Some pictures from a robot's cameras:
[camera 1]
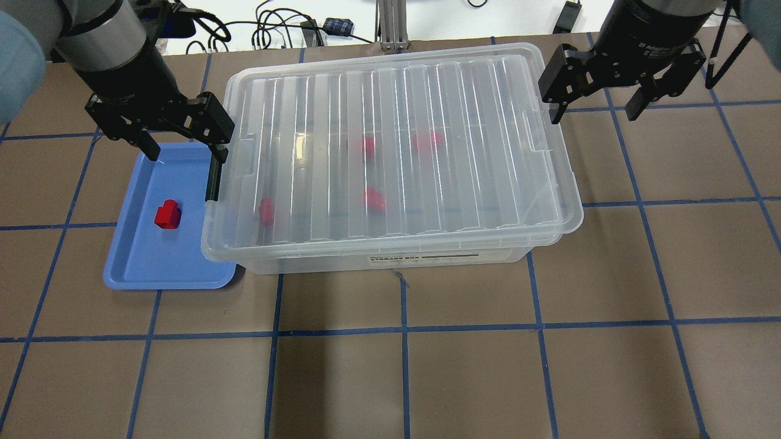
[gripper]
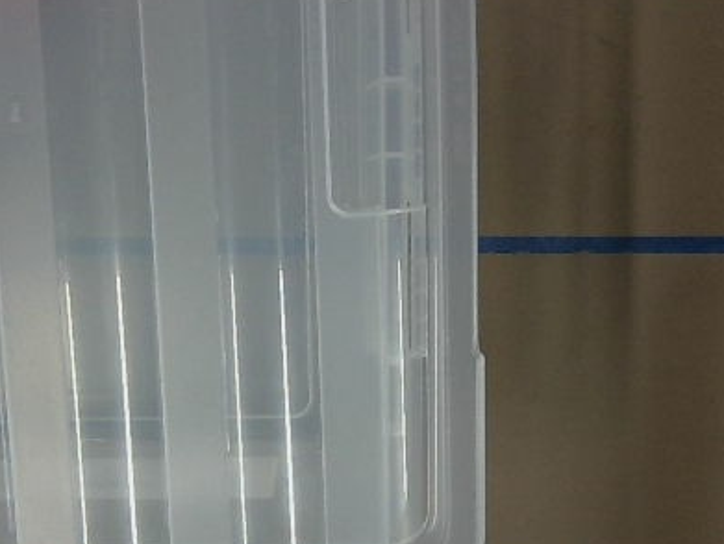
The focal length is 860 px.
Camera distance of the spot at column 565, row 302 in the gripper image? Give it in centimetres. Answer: 51.0
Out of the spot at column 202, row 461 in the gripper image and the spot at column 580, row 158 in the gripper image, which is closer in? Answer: spot at column 202, row 461 in the gripper image
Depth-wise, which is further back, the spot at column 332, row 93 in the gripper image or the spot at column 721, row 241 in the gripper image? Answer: spot at column 721, row 241 in the gripper image
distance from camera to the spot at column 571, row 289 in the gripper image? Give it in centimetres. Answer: 51.0
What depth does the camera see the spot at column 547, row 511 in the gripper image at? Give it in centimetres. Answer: 51.9
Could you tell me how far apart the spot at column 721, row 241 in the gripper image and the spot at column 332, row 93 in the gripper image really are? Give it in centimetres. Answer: 28.7
